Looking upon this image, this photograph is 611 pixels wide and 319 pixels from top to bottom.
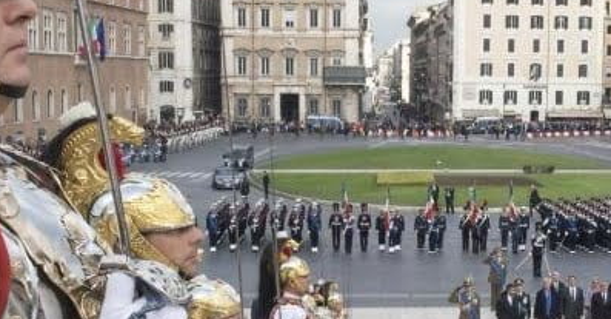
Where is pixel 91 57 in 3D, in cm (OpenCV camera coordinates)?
(-49, -23, 216)

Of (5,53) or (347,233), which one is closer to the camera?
(5,53)

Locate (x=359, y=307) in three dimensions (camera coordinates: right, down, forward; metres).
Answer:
(1.12, 3.08, 19.55)

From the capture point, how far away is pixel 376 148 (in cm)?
5946

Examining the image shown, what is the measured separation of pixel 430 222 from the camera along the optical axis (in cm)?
2732

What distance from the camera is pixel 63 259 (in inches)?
80.5

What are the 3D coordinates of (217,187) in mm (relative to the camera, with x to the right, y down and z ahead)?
(-3623, 1147, 38961)

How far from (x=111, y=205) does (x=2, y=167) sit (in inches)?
43.0

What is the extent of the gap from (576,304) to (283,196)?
21091mm

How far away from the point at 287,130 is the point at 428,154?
22856mm

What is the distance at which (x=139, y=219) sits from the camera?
11.5ft

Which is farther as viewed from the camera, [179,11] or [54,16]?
[179,11]

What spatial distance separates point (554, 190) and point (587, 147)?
26258 mm

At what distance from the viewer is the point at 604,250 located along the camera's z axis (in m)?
26.3

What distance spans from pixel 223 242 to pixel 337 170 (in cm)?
1935

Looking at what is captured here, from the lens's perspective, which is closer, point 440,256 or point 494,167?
point 440,256

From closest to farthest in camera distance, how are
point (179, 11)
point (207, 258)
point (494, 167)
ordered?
point (207, 258) < point (494, 167) < point (179, 11)

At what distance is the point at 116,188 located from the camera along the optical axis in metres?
2.12

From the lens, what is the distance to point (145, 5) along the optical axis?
220 feet

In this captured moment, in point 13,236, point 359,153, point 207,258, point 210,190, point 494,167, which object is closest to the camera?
point 13,236

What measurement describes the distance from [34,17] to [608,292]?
49.8 feet

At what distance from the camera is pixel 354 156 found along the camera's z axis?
53518mm

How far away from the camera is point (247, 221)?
2632 cm
